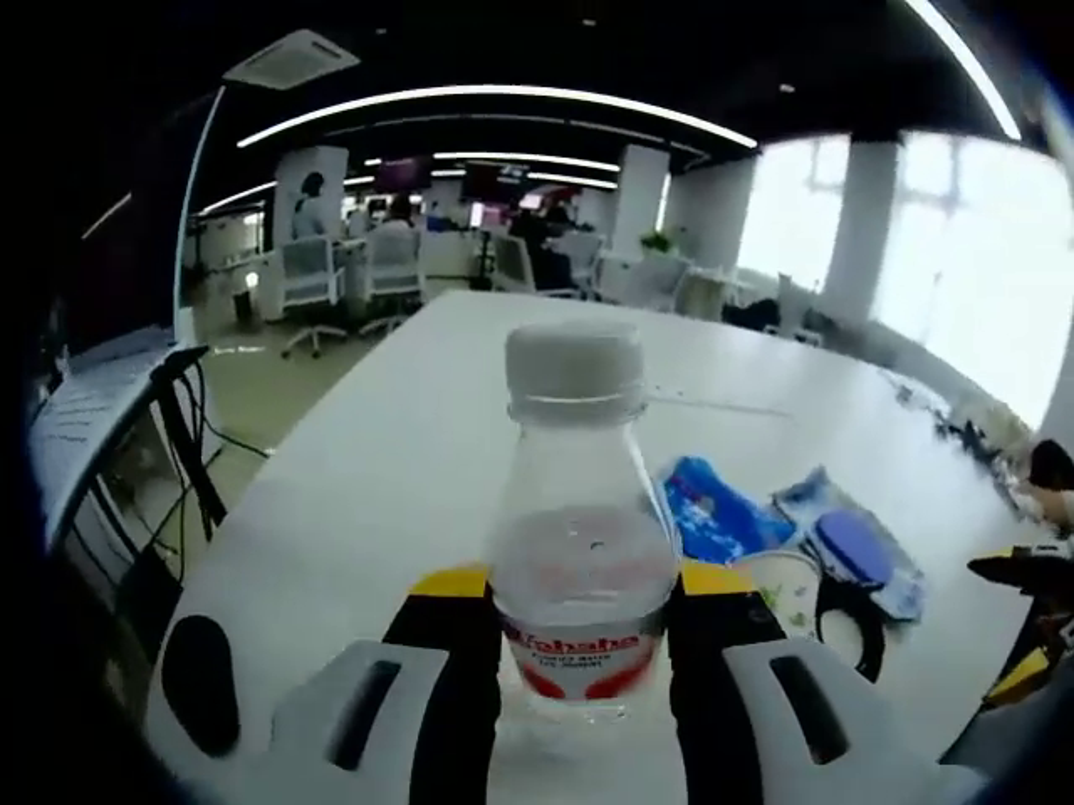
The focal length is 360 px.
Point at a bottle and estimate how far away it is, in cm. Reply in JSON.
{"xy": [583, 552], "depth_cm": 7.6}
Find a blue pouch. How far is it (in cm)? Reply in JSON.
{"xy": [725, 527], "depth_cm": 27.5}
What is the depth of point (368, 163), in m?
3.763
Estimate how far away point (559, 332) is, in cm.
7.2
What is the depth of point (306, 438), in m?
0.315
